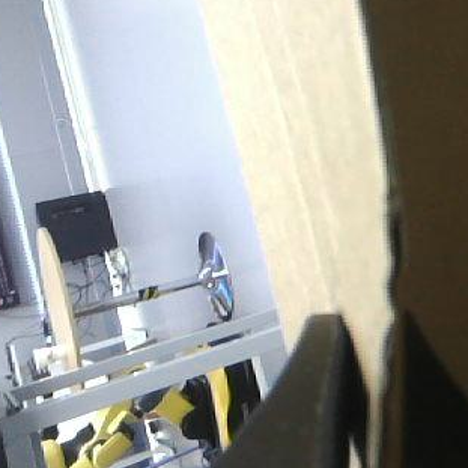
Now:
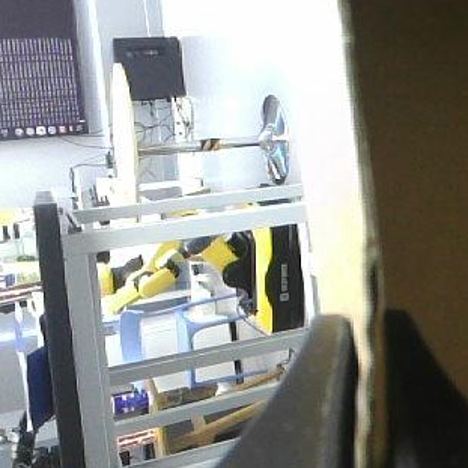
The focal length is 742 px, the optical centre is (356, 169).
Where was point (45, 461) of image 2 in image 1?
out of view
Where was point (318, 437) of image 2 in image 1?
on the gripper
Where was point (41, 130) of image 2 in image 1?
out of view
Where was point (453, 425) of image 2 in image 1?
on the gripper
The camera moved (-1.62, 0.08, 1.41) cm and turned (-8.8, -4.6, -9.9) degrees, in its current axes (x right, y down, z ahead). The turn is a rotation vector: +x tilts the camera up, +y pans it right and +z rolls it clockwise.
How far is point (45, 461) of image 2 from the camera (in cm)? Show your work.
Same point in image 1: out of view, so can't triangulate
Depth ≈ 188.1 cm
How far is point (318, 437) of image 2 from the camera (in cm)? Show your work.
Same point in image 1: it moves with the camera, so can't triangulate
Depth ≈ 8.0 cm
